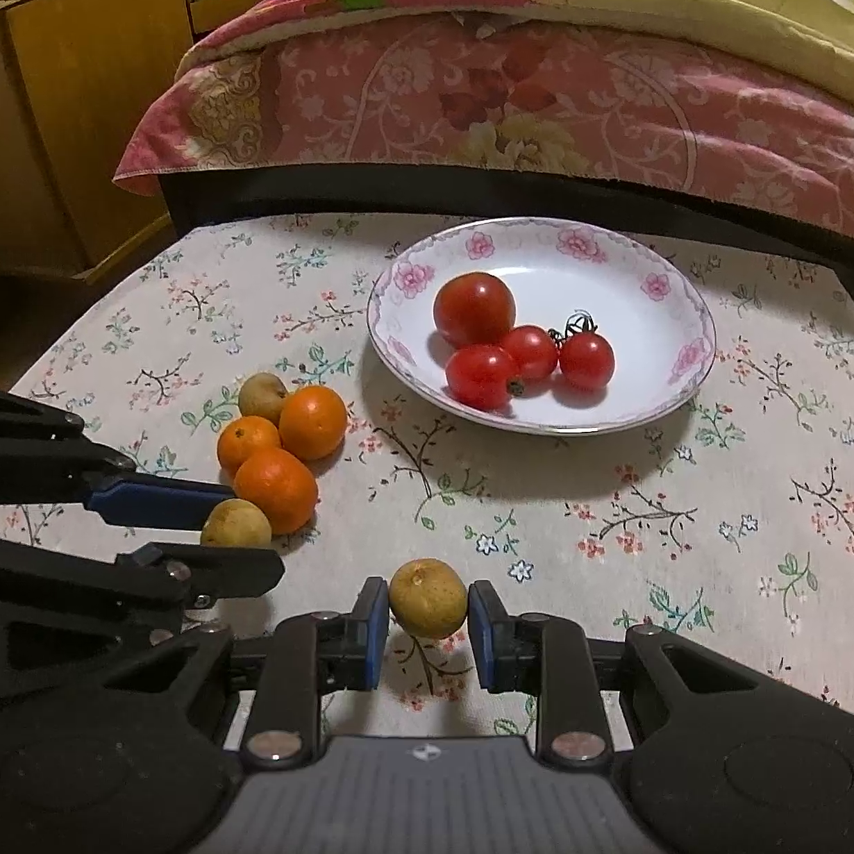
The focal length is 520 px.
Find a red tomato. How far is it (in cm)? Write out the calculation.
Pixel: (473, 310)
Opposite edges: (433, 314), (514, 304)
Size in the image = √((514 − 433)² + (314 − 304)²) = 82 px
True size ≈ 4.2 cm
Depth = focal length × true size / size in the image = 520 × 4.2 / 82 = 26.6 cm
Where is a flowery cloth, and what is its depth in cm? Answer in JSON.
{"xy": [766, 521], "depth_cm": 20.2}
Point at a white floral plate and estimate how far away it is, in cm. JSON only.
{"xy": [557, 266], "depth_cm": 30.5}
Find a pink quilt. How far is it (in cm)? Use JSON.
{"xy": [488, 91], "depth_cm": 27.9}
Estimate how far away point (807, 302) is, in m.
0.271
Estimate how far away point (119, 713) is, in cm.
5.5
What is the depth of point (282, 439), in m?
0.235
